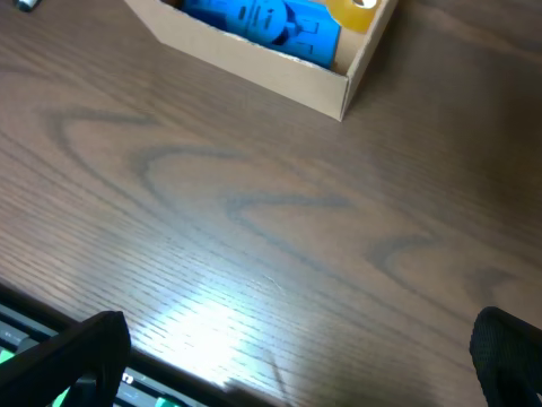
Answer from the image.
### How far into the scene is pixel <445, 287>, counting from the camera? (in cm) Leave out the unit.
31

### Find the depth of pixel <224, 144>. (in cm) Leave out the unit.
35

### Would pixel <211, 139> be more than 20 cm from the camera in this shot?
Yes.

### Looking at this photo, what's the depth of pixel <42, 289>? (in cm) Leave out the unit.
36

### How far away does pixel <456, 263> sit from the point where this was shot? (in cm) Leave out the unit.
31

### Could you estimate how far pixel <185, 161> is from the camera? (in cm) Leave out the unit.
35

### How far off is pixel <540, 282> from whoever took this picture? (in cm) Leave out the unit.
30

